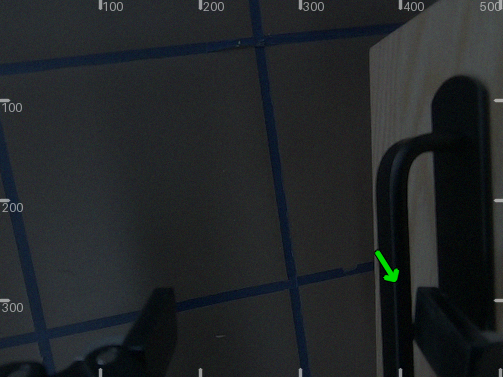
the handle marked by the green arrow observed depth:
0.14 m
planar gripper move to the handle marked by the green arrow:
Right by 0.04 m, up by 0.01 m
